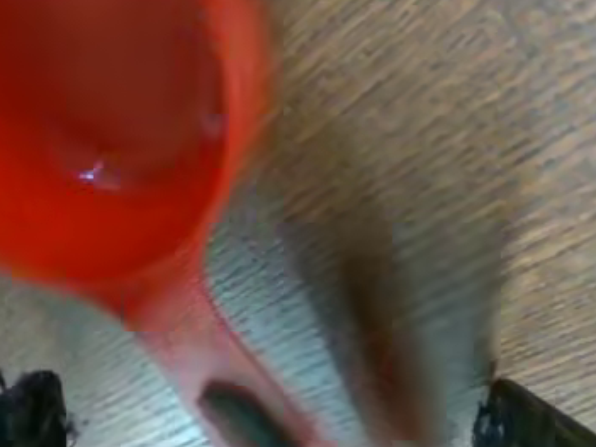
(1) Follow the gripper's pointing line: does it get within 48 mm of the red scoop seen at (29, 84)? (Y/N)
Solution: N
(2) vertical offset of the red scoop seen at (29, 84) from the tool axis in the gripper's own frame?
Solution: up 0.050 m
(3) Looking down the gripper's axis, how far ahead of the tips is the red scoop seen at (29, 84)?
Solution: ~0.025 m
